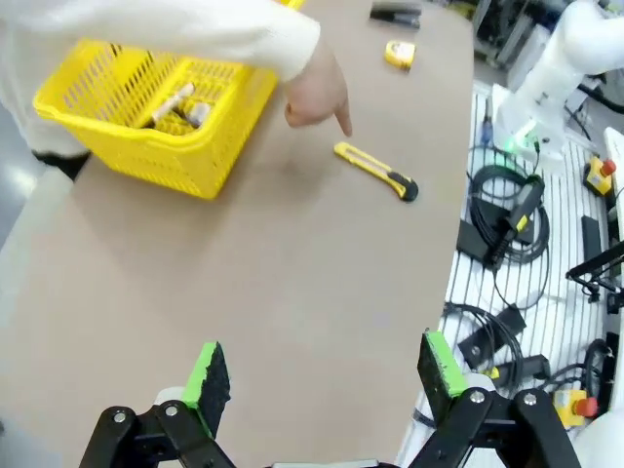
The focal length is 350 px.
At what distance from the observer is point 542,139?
2.338ft

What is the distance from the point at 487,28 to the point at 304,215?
2189mm

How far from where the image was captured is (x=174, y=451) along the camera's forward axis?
90 mm

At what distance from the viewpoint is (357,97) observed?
0.580m

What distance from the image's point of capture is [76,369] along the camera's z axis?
0.379 meters

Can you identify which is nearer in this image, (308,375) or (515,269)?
(308,375)

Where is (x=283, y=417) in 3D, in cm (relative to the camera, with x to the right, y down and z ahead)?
(-3.3, 21.8, 38.8)

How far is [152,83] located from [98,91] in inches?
4.94

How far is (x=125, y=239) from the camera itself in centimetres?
45.0

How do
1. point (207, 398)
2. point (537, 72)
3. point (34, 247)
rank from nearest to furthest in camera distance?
point (207, 398) < point (34, 247) < point (537, 72)

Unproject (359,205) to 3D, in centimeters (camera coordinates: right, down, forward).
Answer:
(7.0, -4.6, 49.8)

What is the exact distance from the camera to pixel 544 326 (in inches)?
23.55

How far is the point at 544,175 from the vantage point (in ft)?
2.410

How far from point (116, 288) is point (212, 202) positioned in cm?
18.0

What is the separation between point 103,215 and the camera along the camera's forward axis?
46.0 centimetres

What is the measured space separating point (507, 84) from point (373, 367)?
2.210 m

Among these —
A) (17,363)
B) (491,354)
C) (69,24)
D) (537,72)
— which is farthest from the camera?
(537,72)

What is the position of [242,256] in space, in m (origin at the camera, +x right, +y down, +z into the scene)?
(-0.089, 0.026, 0.456)

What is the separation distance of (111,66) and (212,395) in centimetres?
49.2

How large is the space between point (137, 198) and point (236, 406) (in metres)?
0.320

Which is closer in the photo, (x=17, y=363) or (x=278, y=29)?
(x=278, y=29)

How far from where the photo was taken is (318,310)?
439mm

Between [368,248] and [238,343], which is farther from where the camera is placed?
[368,248]
